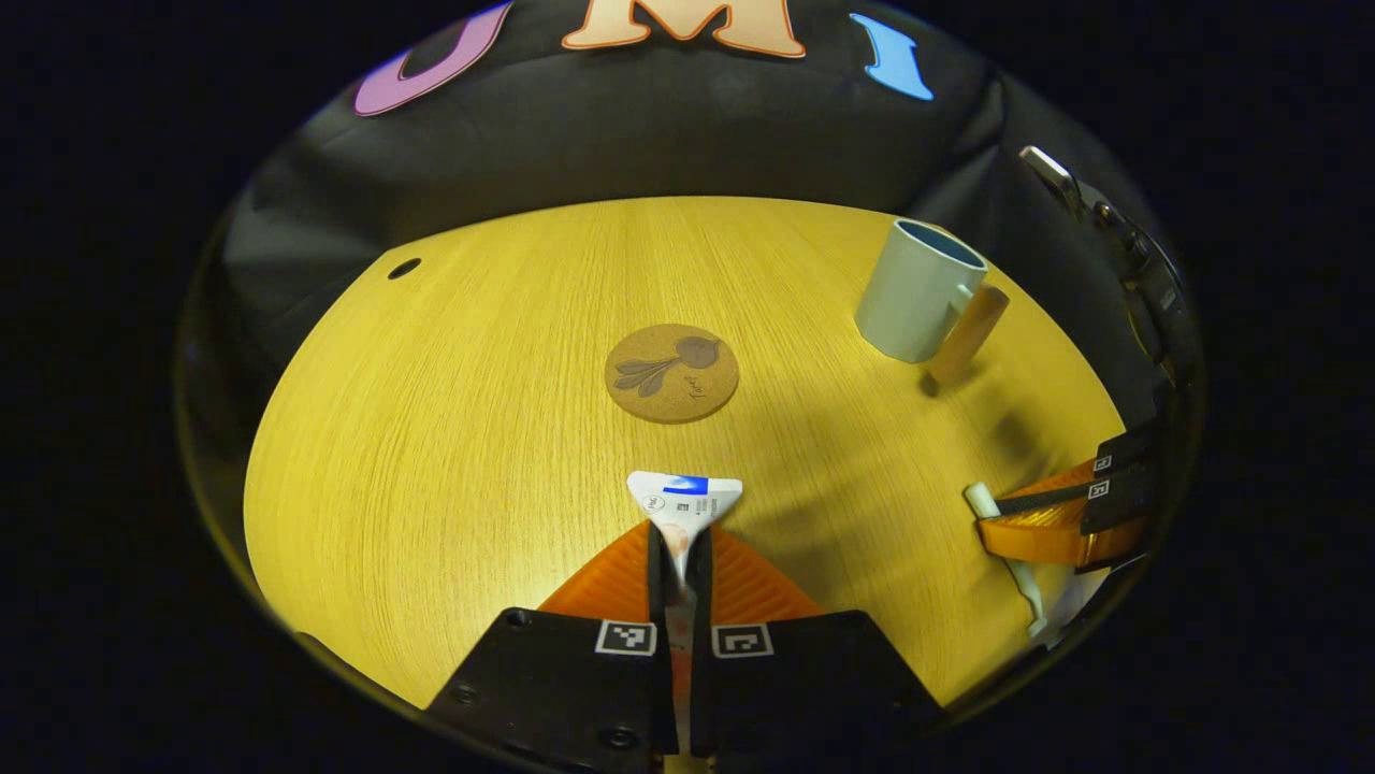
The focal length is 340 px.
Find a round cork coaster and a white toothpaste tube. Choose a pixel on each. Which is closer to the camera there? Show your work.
Round cork coaster: pixel (671, 372), depth ≈ 23.0 cm
White toothpaste tube: pixel (685, 498), depth ≈ 14.7 cm
Comparison: 14.7 < 23.0
Closer to the camera: white toothpaste tube
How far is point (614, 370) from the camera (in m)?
0.23
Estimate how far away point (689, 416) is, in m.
0.21
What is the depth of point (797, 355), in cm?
25.2
